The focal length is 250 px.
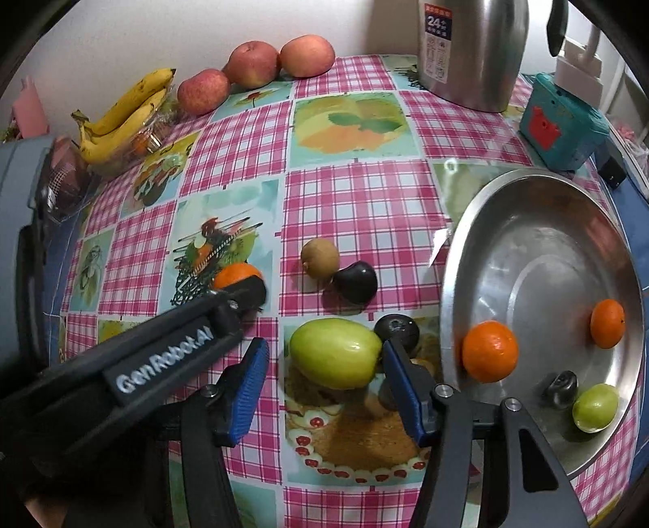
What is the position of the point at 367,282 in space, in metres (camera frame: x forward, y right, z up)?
(0.145, 0.026, -0.002)

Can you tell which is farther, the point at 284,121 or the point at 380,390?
the point at 284,121

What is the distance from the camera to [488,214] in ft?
0.44

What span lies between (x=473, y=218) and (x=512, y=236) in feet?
0.19

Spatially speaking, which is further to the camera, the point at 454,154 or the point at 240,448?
the point at 454,154

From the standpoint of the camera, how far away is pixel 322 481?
127 millimetres

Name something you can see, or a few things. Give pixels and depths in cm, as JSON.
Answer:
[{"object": "ungripped green fruit", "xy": [335, 352], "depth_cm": 12.0}, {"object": "steel bowl", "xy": [527, 211], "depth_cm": 14.4}]

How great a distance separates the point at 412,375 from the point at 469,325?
8.0cm

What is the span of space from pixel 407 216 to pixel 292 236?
87mm

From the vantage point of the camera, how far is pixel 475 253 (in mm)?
138

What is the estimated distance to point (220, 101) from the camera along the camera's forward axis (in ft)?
0.89

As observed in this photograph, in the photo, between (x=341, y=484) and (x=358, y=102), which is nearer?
(x=341, y=484)

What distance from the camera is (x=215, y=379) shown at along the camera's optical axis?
163mm

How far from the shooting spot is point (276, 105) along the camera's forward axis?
245 mm

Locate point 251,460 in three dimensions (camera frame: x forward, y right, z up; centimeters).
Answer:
(13.9, -5.2, -13.0)

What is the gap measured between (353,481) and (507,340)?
130mm

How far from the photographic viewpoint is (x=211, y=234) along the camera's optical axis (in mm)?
202

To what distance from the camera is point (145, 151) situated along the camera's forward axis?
0.27m
